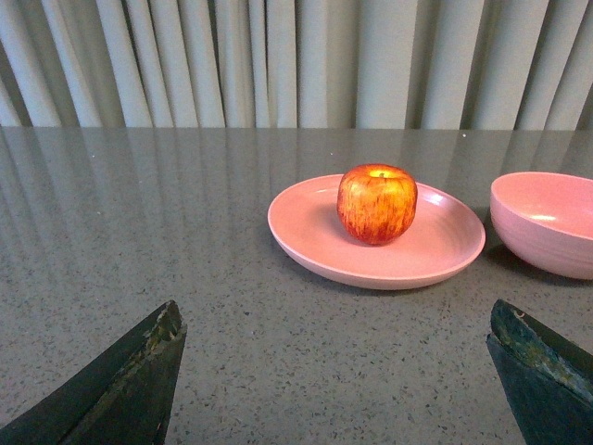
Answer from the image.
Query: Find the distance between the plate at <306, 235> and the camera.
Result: ~13.5in
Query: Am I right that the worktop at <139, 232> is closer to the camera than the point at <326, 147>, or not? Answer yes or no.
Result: Yes
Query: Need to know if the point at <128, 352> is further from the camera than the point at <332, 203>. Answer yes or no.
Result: No
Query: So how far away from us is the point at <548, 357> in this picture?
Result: ~3.1in
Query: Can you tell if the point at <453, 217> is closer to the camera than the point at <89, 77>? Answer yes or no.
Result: Yes
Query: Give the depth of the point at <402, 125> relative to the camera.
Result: ~28.3in
